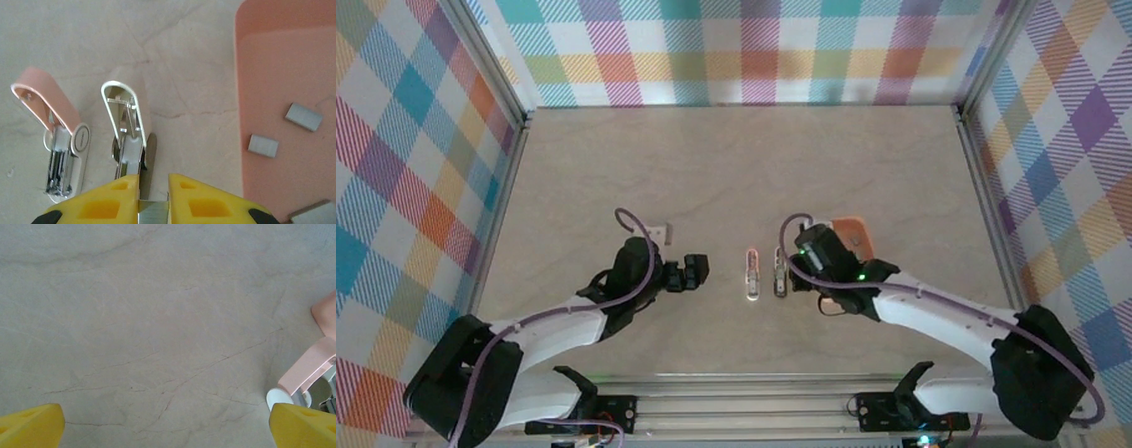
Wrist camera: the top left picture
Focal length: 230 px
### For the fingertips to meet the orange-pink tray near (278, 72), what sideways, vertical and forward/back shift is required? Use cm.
Right: 9.5 cm, up: 1.7 cm, forward: 9.4 cm.

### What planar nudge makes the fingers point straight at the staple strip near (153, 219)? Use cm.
Right: 0.0 cm, down: 1.5 cm.

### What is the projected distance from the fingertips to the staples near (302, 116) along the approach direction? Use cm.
6.8 cm.

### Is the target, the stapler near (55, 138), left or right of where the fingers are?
Left.

